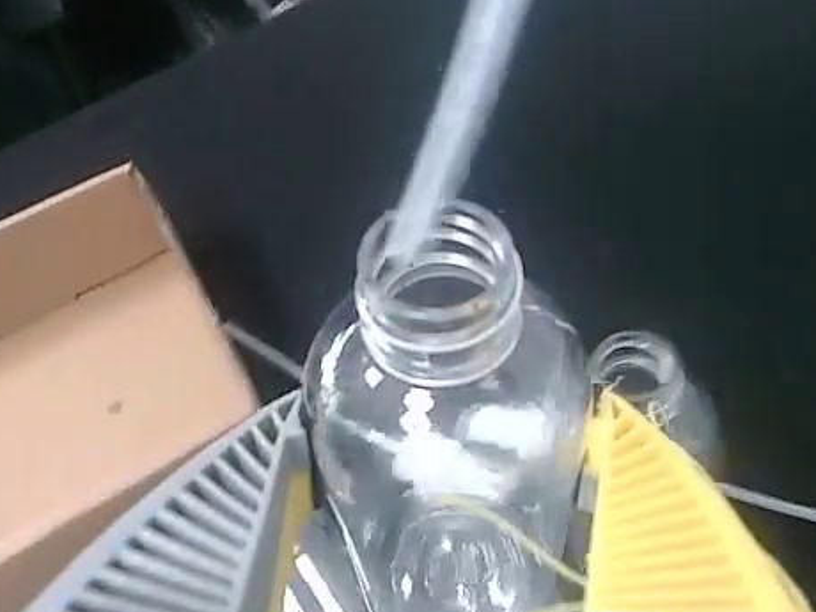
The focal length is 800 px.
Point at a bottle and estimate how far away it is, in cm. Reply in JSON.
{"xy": [447, 385], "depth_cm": 10.5}
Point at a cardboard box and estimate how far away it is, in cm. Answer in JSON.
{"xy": [54, 357], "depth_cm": 36.4}
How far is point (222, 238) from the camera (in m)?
0.400
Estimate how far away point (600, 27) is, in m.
0.448
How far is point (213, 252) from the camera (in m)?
0.394
